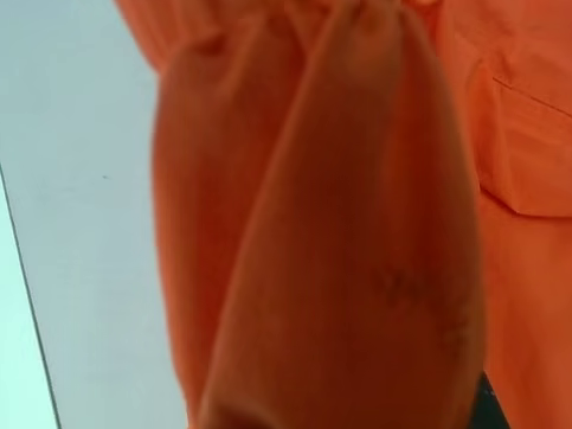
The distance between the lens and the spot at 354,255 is 3.1 in.
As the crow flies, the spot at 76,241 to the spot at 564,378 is 10.2 in.
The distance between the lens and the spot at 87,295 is 10.4 in.
